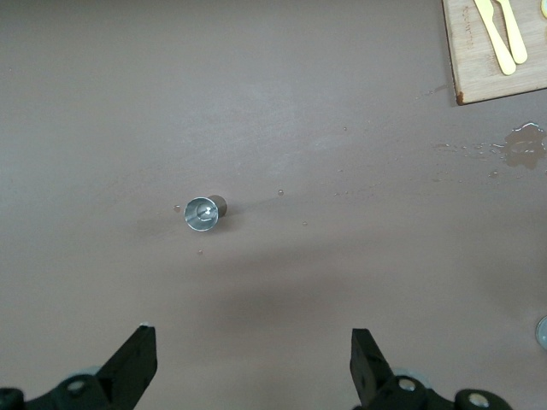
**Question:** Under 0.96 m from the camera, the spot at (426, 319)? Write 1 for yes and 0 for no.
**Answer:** 1

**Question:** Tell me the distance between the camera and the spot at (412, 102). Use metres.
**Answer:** about 0.566 m

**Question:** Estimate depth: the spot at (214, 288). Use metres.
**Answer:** about 0.595 m

